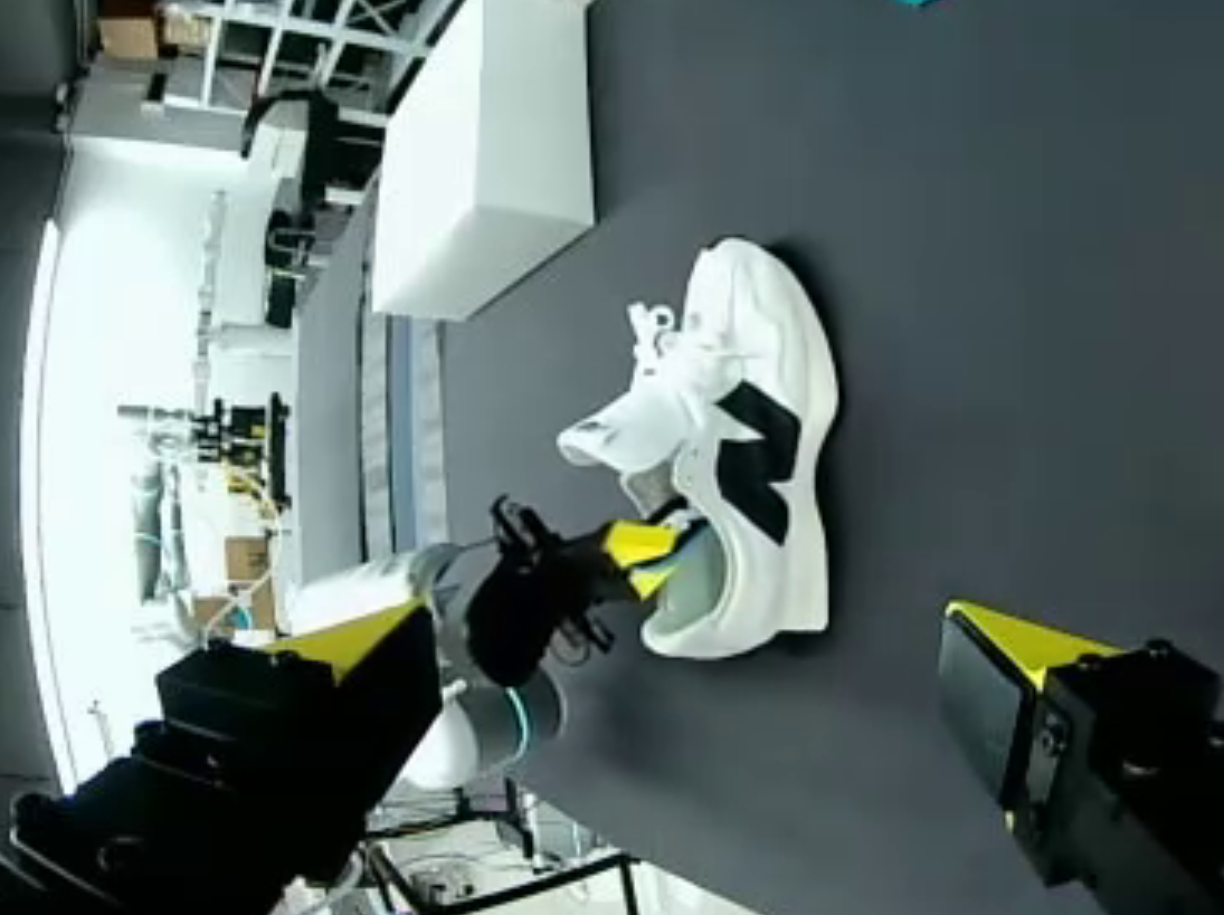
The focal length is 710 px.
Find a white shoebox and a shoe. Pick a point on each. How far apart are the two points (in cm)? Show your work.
White shoebox: pixel (487, 179), depth ~ 65.0 cm
Shoe: pixel (732, 397), depth ~ 45.5 cm
Difference in the image plane ~ 30.0 cm
Depth difference = 65.0 - 45.5 = 19.5 cm
Distance = sqrt(difference in the image plane**2 + depth difference**2) = sqrt(30.0**2 + 19.5**2) = 35.8 cm
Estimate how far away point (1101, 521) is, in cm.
32.2
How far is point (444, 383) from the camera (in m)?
1.061
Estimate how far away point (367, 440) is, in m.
1.479
